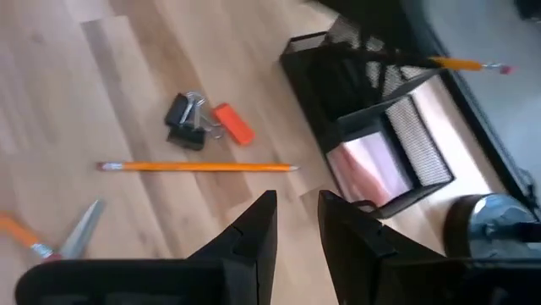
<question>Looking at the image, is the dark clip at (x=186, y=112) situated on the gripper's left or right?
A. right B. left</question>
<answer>B</answer>
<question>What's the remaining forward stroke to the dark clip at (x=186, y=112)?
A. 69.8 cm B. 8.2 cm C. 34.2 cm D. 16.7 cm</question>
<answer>D</answer>
